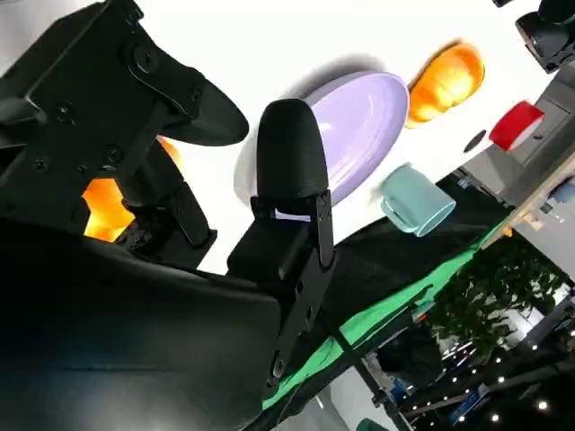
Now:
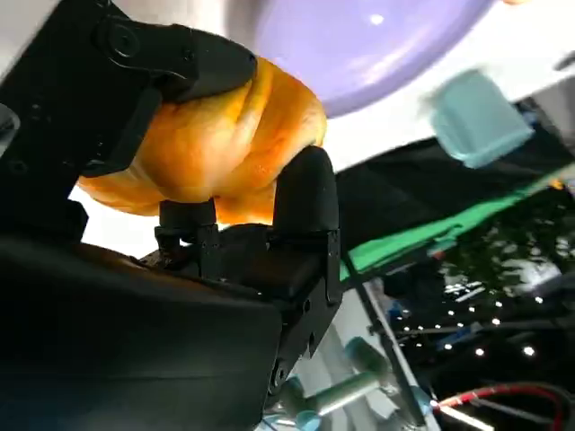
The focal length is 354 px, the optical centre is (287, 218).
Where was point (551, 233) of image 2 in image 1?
[523, 278]
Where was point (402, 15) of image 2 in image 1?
[343, 146]
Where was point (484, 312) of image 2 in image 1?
[486, 371]
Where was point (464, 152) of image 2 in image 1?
[411, 226]
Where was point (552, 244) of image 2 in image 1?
[528, 288]
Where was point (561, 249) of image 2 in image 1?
[537, 291]
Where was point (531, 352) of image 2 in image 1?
[545, 406]
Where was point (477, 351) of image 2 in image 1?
[493, 418]
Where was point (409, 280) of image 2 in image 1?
[404, 351]
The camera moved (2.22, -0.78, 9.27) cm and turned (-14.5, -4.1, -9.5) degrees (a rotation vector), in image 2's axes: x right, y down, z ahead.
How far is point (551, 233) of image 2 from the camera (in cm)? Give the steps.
In image 1: (523, 278)
Lens distortion: small
Without the rotation = (523, 278) rotated by (14.5, 4.1, 9.5) degrees = (549, 230)
Parallax in y = 230 − 233 = -3 px, too small to triangulate
Estimated depth ≈ 351.2 cm
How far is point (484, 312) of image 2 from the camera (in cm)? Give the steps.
In image 1: (486, 371)
Lens distortion: small
Without the rotation = (486, 371) rotated by (14.5, 4.1, 9.5) degrees = (482, 308)
Parallax in y = 308 − 312 = -4 px, too small to triangulate
Estimated depth ≈ 441.0 cm
